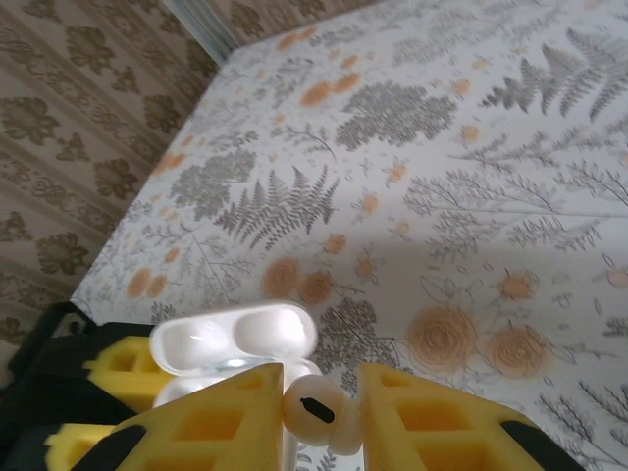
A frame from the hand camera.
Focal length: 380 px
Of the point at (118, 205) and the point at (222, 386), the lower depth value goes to the point at (222, 386).
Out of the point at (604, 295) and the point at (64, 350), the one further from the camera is the point at (604, 295).
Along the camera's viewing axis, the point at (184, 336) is 13.7 cm out.
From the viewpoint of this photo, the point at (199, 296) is 37.6 cm away.
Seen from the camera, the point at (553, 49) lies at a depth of 29.8 cm.
